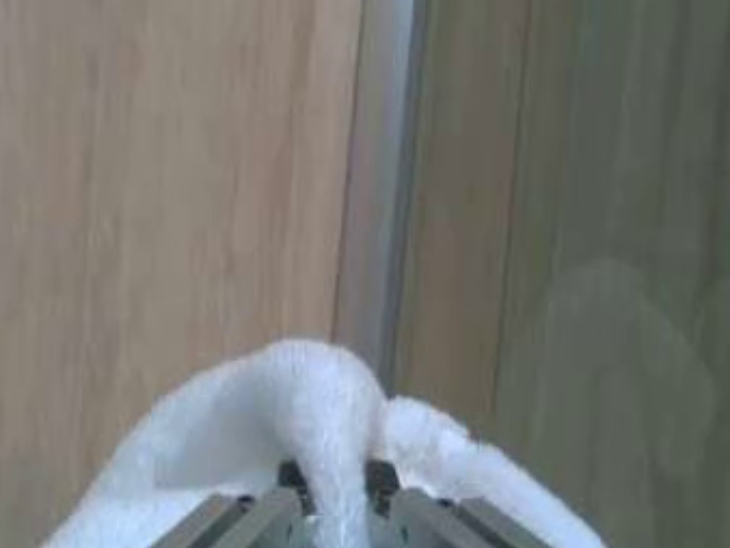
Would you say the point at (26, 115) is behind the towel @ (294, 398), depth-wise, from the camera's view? Yes.
